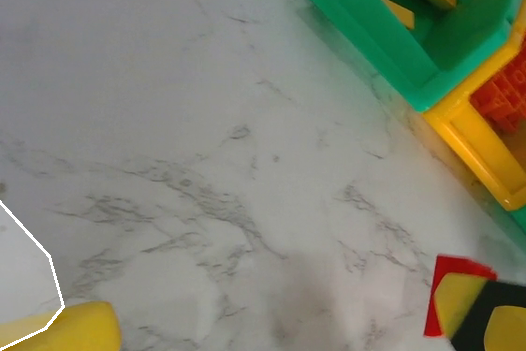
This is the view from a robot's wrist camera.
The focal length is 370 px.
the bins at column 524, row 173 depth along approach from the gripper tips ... 0.195 m.
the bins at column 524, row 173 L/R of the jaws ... Right.
